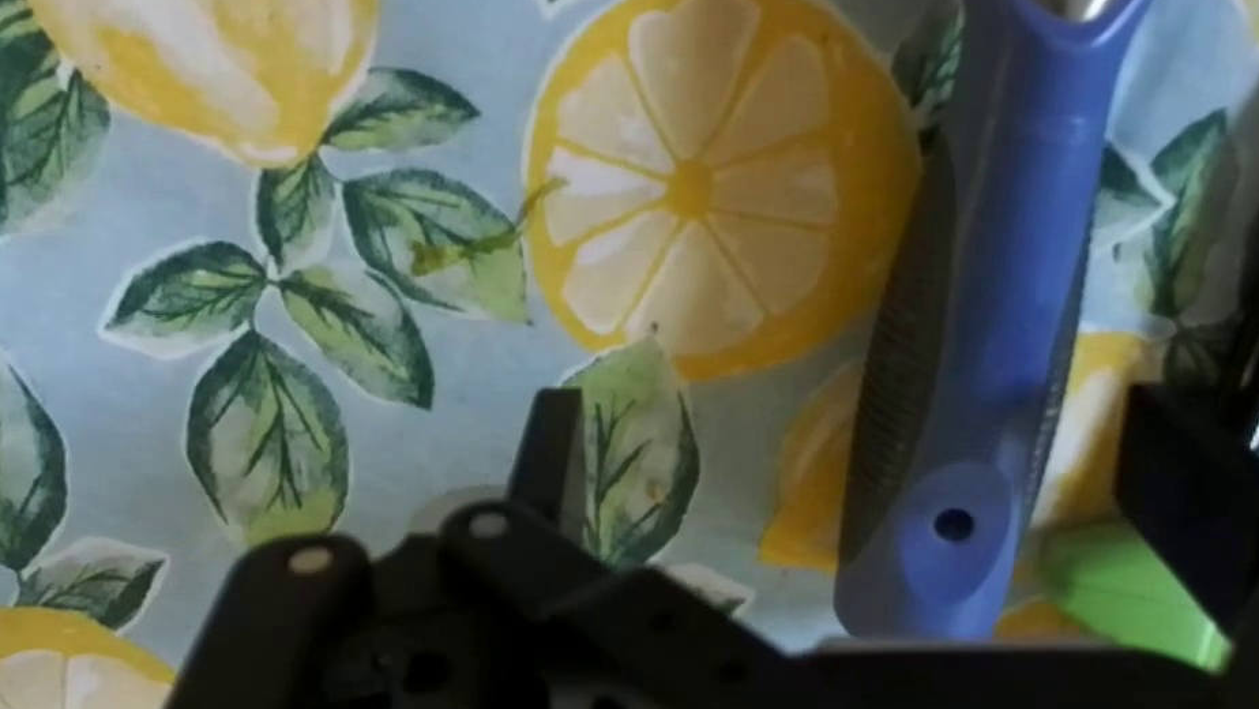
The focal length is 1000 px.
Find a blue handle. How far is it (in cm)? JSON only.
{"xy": [970, 347], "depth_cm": 16.4}
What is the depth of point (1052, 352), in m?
0.166
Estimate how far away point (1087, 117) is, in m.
0.157
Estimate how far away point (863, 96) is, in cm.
18.5
